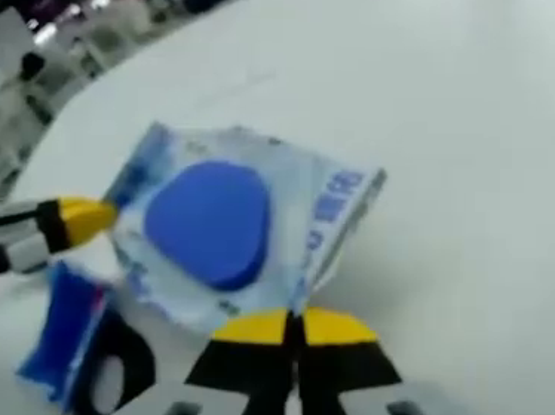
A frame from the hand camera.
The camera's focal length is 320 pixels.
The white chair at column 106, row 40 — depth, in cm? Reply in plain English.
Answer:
Close to 196.0 cm.
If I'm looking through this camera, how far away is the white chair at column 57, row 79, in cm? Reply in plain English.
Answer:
It's roughly 221.5 cm from the lens.
